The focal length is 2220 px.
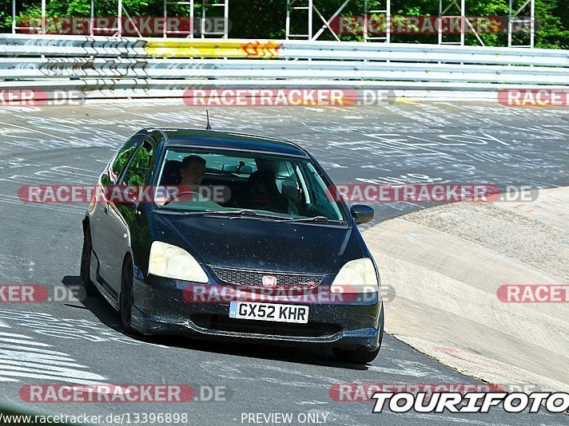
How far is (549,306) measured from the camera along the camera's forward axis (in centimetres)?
2608

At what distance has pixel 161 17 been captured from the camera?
75062 mm

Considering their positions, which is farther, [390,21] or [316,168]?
[390,21]

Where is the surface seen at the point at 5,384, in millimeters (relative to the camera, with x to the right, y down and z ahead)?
(-1489, 914, 11828)

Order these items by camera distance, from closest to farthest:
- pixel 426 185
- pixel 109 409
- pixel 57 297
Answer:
pixel 109 409
pixel 57 297
pixel 426 185

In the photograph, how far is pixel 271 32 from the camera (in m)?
79.9

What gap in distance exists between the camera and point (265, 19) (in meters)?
79.9

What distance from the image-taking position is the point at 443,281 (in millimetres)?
24641

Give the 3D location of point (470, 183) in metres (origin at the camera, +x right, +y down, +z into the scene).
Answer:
(2.95, -0.48, 35.28)

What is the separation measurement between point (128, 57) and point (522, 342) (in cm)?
2364

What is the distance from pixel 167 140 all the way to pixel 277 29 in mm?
63217

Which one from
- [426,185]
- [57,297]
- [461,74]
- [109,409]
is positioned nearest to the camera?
[109,409]

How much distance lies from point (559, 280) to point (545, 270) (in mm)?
389

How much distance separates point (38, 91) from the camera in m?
41.1

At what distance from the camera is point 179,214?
15.6m

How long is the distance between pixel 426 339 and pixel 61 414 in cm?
768

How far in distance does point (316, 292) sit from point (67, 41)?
28.6 meters

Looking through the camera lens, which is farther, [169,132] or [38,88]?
[38,88]

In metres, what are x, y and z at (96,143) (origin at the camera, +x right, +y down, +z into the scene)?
(-2.97, -1.09, 34.97)

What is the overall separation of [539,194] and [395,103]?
54.6ft

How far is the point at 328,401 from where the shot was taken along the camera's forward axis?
12.8 metres

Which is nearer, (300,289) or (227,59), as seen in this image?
(300,289)

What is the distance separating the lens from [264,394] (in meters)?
12.7
